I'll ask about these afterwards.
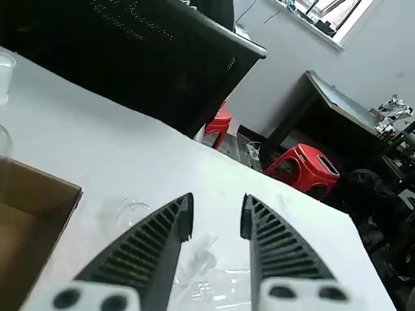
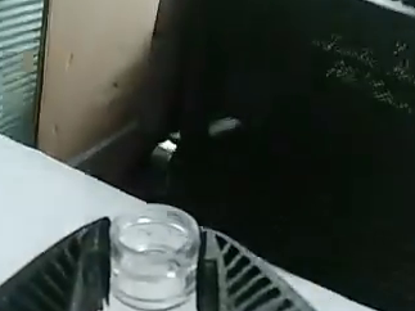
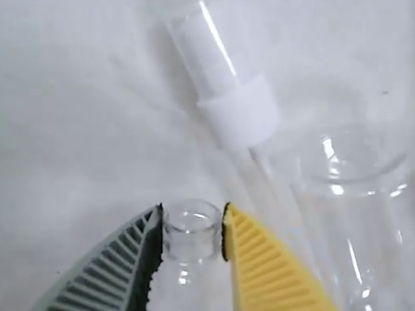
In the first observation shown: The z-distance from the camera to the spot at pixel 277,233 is 102 mm.
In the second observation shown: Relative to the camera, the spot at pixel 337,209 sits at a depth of 668 mm.
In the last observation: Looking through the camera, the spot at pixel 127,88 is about 136 mm away.
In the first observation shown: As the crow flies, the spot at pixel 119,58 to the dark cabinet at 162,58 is 80 mm.
